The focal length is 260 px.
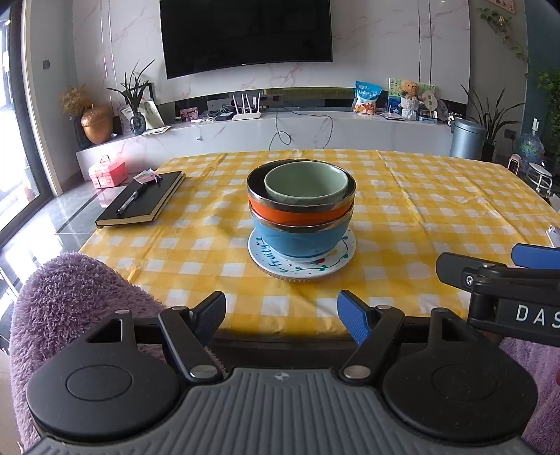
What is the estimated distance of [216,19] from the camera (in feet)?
4.220

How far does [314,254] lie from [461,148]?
1.692m

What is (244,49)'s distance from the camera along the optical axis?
1.429m

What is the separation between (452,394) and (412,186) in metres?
0.548

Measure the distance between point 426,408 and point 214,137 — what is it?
6.009 ft

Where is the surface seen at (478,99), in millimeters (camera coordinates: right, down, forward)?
(1592, -1080, 1435)

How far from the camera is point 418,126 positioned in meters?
1.502

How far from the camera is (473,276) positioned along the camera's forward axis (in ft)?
0.324

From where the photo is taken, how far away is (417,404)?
1.71 inches

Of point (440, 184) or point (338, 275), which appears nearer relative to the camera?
point (338, 275)

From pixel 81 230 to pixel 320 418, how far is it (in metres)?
1.797

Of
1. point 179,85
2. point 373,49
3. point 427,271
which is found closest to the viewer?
point 427,271

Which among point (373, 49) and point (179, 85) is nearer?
point (373, 49)

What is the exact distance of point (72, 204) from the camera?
1594 mm

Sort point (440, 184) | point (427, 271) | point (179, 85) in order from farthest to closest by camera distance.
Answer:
point (179, 85), point (440, 184), point (427, 271)

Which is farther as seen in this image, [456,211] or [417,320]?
[456,211]

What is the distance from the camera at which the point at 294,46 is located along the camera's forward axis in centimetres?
139.9

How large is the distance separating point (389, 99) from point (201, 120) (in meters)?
1.385

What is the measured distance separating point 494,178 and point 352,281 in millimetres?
625

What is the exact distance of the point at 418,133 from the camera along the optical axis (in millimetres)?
1530

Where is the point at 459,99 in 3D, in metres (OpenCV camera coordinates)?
(1.429, -1.068, 1.516)

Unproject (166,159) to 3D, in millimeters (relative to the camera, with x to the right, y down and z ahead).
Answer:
(-856, -555, 1766)

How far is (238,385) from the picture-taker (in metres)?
0.055
